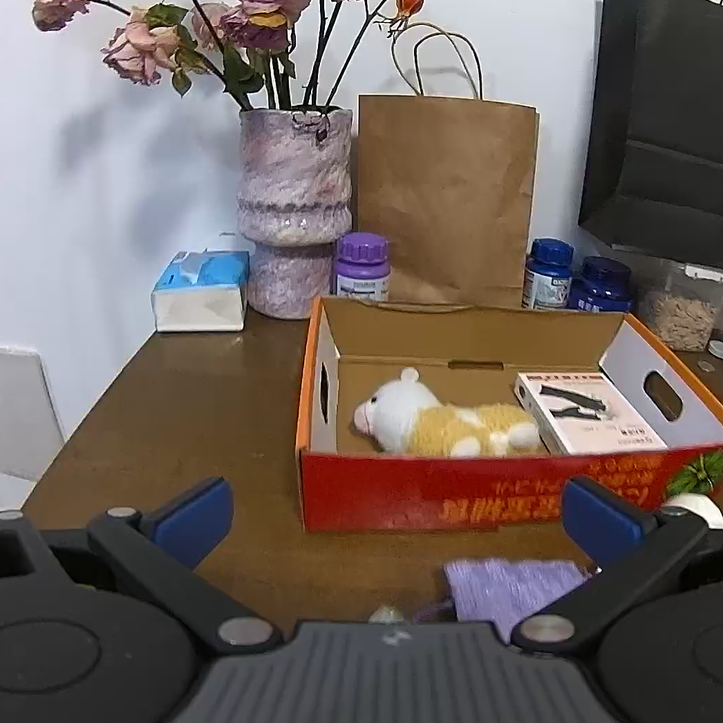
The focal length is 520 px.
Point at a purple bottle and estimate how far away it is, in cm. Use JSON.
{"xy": [361, 252], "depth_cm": 54.2}
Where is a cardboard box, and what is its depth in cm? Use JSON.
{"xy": [468, 355], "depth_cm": 52.4}
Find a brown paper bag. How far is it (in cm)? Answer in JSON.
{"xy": [445, 168], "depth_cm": 54.6}
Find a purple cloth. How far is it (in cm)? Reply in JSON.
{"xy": [499, 592], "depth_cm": 25.8}
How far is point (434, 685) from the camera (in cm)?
4.9
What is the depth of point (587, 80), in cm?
55.2
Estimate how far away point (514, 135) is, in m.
0.531
